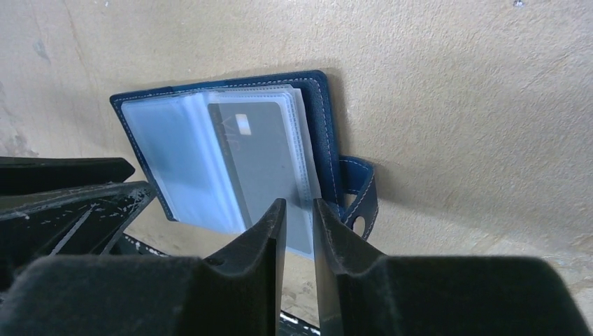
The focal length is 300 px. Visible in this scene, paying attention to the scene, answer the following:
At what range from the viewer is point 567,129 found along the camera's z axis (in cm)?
10.5

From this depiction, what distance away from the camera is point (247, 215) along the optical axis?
19.1 cm

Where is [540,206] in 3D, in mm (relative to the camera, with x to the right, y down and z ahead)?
(96, 14, 122)

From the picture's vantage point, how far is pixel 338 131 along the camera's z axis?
0.482ft

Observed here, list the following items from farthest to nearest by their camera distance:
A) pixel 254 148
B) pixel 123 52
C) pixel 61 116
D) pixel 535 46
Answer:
pixel 61 116
pixel 123 52
pixel 254 148
pixel 535 46

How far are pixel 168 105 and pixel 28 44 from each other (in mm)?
152

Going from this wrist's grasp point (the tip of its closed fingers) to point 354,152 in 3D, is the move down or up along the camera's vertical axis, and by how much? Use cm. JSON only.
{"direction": "up", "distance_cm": 2.5}

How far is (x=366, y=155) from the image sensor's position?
0.146 metres

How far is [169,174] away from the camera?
210mm

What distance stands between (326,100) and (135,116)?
0.135m

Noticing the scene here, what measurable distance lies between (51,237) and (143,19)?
126 millimetres

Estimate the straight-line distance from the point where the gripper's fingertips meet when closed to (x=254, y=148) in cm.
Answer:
3.8

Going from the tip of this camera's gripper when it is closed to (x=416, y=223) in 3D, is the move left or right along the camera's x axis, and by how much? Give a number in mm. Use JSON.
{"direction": "right", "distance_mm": 59}

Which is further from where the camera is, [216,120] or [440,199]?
[216,120]

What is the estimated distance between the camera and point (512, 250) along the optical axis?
0.135 m

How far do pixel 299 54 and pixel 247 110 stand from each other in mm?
37

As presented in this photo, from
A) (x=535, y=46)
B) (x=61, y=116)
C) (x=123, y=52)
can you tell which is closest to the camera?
(x=535, y=46)

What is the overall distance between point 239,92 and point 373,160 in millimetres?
74

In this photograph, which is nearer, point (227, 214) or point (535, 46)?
point (535, 46)

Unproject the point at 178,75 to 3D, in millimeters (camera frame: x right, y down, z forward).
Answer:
(-72, -57, 176)

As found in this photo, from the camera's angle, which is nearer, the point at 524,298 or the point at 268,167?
the point at 524,298

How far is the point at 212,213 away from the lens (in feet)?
0.683

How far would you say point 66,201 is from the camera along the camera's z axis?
153mm

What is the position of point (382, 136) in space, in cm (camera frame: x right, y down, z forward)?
(3.6, -1.7, 13.8)

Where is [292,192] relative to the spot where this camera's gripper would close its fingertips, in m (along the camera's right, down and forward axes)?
(-0.003, -0.005, 0.011)

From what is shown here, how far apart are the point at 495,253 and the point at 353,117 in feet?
0.299

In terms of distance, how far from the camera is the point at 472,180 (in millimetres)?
129
